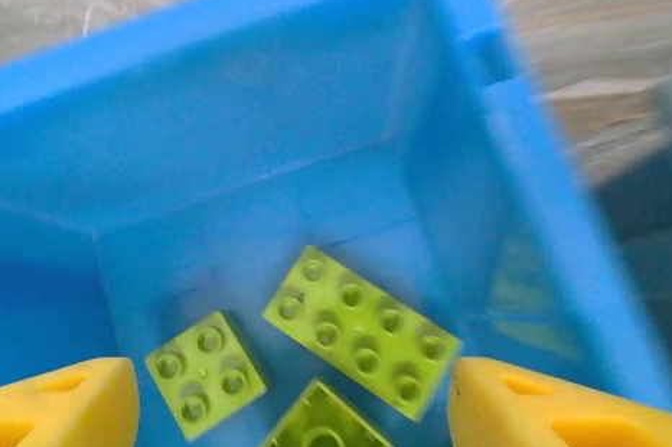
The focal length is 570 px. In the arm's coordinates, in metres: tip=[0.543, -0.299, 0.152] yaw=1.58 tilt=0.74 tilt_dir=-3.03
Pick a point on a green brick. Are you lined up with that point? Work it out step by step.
Green brick: pixel (326, 306)
Spot straight below the gripper: (323, 366)
Error right in the image ~ 0.002 m
Error up in the image ~ 0.021 m
Image right, in the arm's axes = (cos(yaw), sin(yaw)) = (cos(1.58), sin(1.58)) = (-0.009, 1.000)
Image up, in the arm's axes = (-sin(yaw), cos(yaw)) = (-1.000, -0.009)
Move = error right * image right + error up * image up = 0.002 * (-0.009, 1.000) + 0.021 * (-1.000, -0.009) = (-0.021, 0.002) m
New position = tip + move = (0.543, -0.299) + (-0.021, 0.002) = (0.522, -0.297) m
Length of the move = sqrt((-0.021)**2 + 0.002**2) = 0.021 m
Lined up (within 0.02 m)? 0.021 >= 0.02, so no
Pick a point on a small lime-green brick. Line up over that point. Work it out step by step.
Small lime-green brick: pixel (208, 378)
Spot straight below the gripper: (323, 366)
Error right in the image ~ -0.039 m
Error up in the image ~ -0.004 m
Image right, in the arm's axes = (cos(yaw), sin(yaw)) = (cos(1.58), sin(1.58)) = (-0.009, 1.000)
Image up, in the arm's axes = (-sin(yaw), cos(yaw)) = (-1.000, -0.009)
Move = error right * image right + error up * image up = -0.039 * (-0.009, 1.000) + (-0.004) * (-1.000, -0.009) = (0.004, -0.039) m
New position = tip + move = (0.543, -0.299) + (0.004, -0.039) = (0.547, -0.338) m
Length of the move = sqrt(0.004**2 + (-0.039)**2) = 0.039 m
Lined up to begin with (within 0.02 m)? 0.039 >= 0.02, so no
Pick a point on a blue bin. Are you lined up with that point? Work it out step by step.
Blue bin: pixel (43, 212)
Spot straight below the gripper: (323, 366)
Error right in the image ~ -0.091 m
Error up in the image ~ 0.050 m
Image right, in the arm's axes = (cos(yaw), sin(yaw)) = (cos(1.58), sin(1.58)) = (-0.009, 1.000)
Image up, in the arm's axes = (-sin(yaw), cos(yaw)) = (-1.000, -0.009)
Move = error right * image right + error up * image up = -0.091 * (-0.009, 1.000) + 0.050 * (-1.000, -0.009) = (-0.049, -0.091) m
New position = tip + move = (0.543, -0.299) + (-0.049, -0.091) = (0.494, -0.390) m
Length of the move = sqrt((-0.049)**2 + (-0.091)**2) = 0.103 m
Lined up (within 0.02 m)? 0.103 >= 0.02, so no
